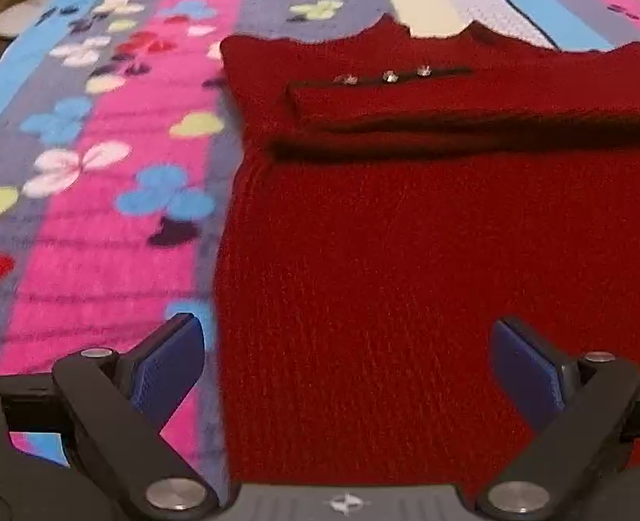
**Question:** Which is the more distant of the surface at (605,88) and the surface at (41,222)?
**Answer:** surface at (605,88)

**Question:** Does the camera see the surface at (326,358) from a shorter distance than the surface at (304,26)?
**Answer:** Yes

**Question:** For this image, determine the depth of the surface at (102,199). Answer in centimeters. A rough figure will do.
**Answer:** 39

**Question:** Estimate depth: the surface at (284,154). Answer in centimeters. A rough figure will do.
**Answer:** 42

